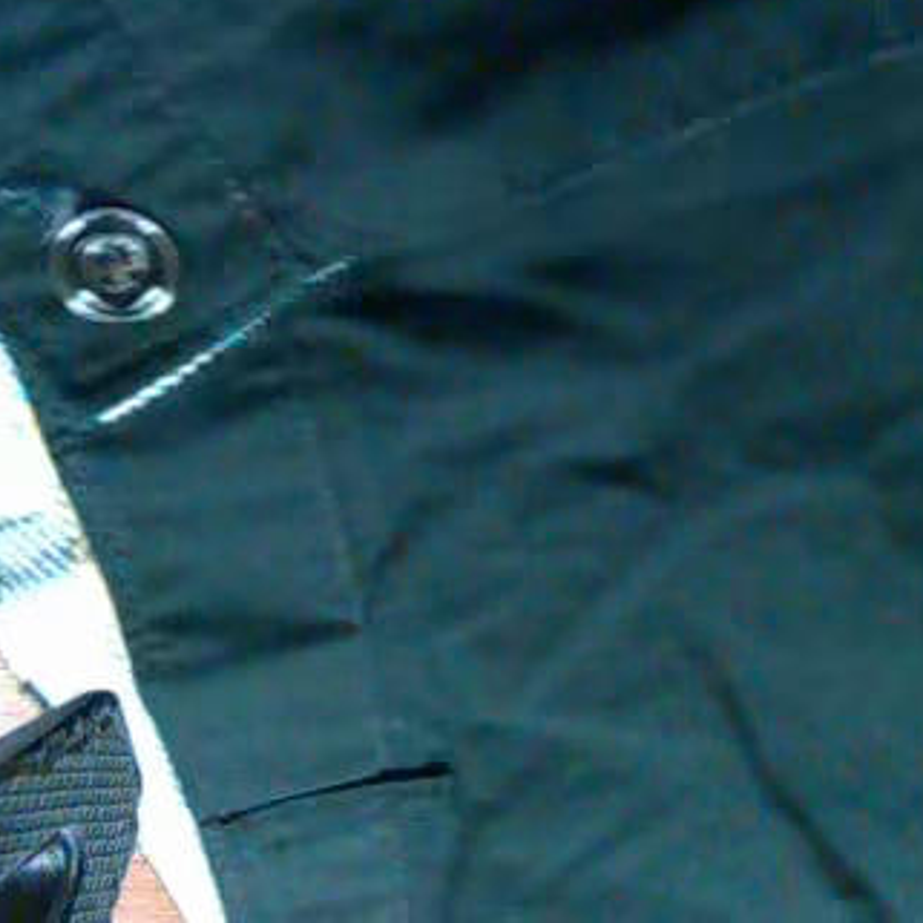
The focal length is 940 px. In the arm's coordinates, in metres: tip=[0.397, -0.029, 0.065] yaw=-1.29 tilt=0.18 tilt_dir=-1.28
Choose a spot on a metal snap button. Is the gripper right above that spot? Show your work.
Metal snap button: at (113, 265)
Where the gripper would land: (517, 415)
Gap right in the image: about -0.060 m
Gap up in the image: about 0.031 m
Image right, in the arm's axes = (cos(yaw), sin(yaw)) = (cos(-1.29), sin(-1.29)) = (0.277, -0.961)
Image up, in the arm's axes = (-sin(yaw), cos(yaw)) = (0.961, 0.277)
Move = gap right * image right + gap up * image up = -0.060 * (0.277, -0.961) + 0.031 * (0.961, 0.277) = (0.013, 0.066) m
Goal = tip + move = (0.397, -0.029) + (0.013, 0.066) = (0.410, 0.037) m
Distance to move = sqrt(0.013^2 + 0.066^2) = 0.067 m
Lined up (within 0.02 m)? 0.067 >= 0.02, so no
